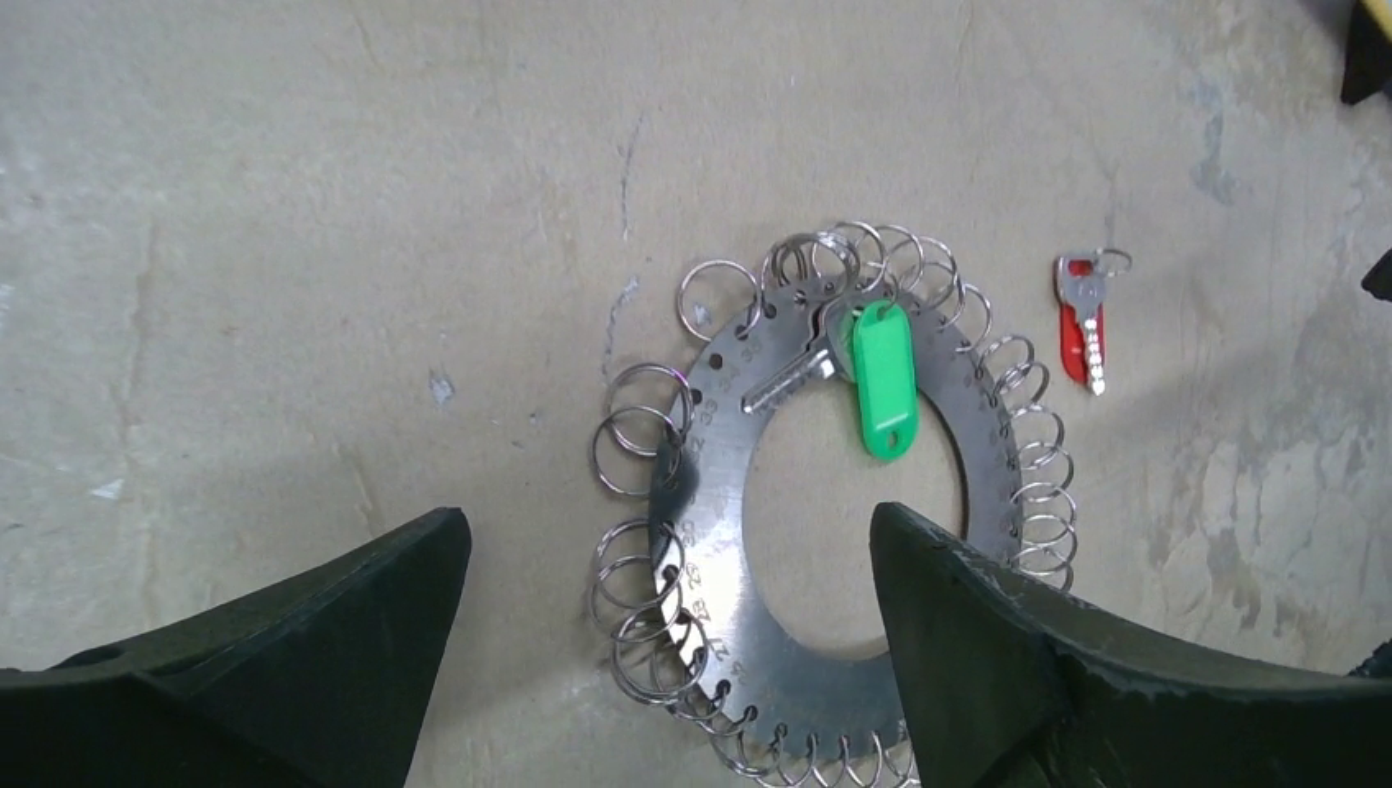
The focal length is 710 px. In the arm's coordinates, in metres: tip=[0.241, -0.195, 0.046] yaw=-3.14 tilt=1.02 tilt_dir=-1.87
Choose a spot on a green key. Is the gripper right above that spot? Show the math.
Green key: pixel (882, 337)
Going straight down, the gripper lands at: (614, 514)
Offset right in the image ≈ 0.078 m
Offset up in the image ≈ 0.051 m
Image right, in the arm's axes = (cos(yaw), sin(yaw)) = (cos(-3.14), sin(-3.14)) = (-1.000, -0.002)
Image up, in the arm's axes = (-sin(yaw), cos(yaw)) = (0.002, -1.000)
Move = offset right * image right + offset up * image up = 0.078 * (-1.000, -0.002) + 0.051 * (0.002, -1.000) = (-0.078, -0.051) m
New position = tip + move = (0.241, -0.195) + (-0.078, -0.051) = (0.163, -0.246) m
Distance to move = sqrt((-0.078)^2 + (-0.051)^2) = 0.093 m
Lined up (within 0.02 m)? 0.093 >= 0.02, so no
